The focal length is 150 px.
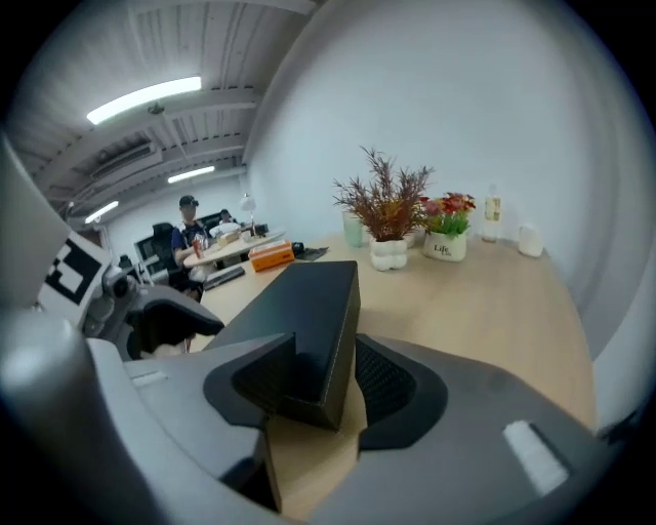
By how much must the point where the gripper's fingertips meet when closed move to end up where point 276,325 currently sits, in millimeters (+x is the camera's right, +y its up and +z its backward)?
(-43, -11, -35)

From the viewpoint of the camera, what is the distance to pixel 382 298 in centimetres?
30.3

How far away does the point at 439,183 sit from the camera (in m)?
0.597

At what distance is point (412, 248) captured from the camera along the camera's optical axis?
49.6cm

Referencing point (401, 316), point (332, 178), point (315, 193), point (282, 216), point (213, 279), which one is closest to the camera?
point (401, 316)

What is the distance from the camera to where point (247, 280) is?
487mm

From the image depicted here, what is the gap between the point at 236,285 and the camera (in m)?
0.465

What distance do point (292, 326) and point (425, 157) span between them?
0.884 m

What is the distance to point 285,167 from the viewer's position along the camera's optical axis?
179.4 cm

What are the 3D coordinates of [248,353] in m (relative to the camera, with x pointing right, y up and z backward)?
(-0.040, -0.047, -0.067)

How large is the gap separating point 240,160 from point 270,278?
4.908 m

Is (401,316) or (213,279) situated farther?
(213,279)

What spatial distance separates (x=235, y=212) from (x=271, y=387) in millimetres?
5175

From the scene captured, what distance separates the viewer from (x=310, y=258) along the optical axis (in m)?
0.576

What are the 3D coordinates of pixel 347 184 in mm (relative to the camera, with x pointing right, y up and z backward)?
(153, 575, -1088)

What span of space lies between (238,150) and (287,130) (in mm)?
2970

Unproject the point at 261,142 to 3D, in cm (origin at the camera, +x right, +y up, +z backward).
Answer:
(-111.9, 202.4, -214.9)

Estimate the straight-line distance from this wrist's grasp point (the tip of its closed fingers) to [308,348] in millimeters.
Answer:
23

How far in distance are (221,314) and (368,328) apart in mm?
342

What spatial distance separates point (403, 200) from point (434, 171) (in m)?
0.543

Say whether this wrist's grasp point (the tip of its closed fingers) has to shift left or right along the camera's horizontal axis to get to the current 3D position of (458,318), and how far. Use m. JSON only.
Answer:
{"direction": "right", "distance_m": 0.228}

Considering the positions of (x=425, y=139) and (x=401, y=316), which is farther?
(x=425, y=139)

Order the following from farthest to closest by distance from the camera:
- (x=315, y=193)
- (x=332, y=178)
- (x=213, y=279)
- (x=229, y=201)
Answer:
(x=229, y=201) > (x=315, y=193) > (x=332, y=178) > (x=213, y=279)

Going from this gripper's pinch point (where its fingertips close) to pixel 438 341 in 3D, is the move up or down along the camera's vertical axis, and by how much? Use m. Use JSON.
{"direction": "down", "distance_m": 0.066}

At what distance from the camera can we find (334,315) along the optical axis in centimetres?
14.9

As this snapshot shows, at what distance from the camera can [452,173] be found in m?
0.529

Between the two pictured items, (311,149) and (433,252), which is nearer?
(433,252)
